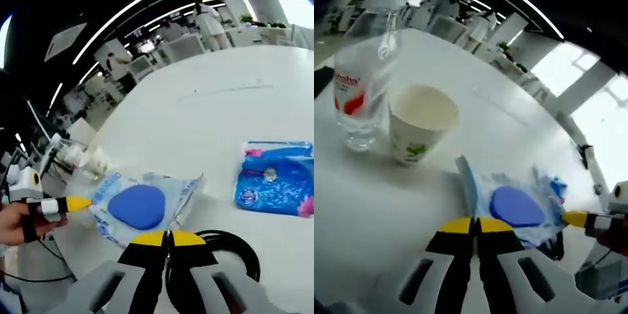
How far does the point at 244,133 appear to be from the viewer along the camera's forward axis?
20.3 centimetres

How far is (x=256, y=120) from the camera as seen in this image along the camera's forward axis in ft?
0.669

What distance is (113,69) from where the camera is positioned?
8.543ft

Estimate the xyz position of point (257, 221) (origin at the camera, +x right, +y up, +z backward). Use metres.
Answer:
(0.120, -0.076, -0.119)

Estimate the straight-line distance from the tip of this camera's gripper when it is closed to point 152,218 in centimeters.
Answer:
3.7

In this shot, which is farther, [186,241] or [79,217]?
[79,217]

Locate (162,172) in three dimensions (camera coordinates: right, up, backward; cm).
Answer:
(1.0, -2.8, -25.4)

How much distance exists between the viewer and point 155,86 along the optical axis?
2.065 ft

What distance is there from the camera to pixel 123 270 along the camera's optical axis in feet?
0.165

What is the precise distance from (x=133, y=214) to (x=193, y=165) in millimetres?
125

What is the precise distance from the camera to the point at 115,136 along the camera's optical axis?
1.600ft

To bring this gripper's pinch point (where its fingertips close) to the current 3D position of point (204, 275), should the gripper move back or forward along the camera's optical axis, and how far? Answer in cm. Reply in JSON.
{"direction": "back", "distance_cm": 7.9}

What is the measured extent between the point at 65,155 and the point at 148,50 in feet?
11.380

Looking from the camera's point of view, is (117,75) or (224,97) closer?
(224,97)

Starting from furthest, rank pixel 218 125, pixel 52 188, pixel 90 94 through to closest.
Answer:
pixel 90 94, pixel 52 188, pixel 218 125

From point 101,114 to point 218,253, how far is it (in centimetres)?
456.3

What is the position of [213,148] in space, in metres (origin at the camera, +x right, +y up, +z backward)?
(0.096, 0.016, -0.225)

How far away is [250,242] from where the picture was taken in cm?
10.9

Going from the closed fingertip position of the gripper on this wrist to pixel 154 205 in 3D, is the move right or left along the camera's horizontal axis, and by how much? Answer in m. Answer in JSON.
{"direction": "left", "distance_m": 0.021}

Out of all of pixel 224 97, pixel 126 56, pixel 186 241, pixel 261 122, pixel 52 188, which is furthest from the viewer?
pixel 126 56

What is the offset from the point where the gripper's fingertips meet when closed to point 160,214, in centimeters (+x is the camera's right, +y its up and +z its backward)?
(-1.4, -0.6, -3.0)

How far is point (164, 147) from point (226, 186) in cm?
16.0

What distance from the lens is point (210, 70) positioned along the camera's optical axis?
1.457 feet

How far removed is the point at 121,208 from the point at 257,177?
0.640 ft

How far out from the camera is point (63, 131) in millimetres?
626

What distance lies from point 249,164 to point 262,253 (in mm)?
111

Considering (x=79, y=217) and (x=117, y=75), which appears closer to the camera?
(x=79, y=217)
